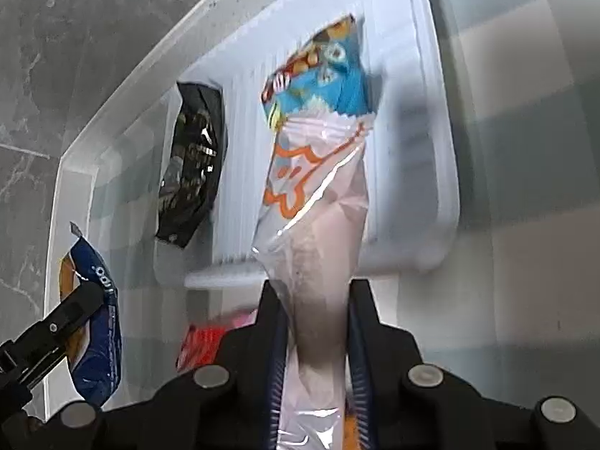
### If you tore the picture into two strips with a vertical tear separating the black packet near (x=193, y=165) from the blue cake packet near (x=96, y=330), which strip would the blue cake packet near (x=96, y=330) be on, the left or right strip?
left

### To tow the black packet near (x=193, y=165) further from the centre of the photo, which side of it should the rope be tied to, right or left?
left

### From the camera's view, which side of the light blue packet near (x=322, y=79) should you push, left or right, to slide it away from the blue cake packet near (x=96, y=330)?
left

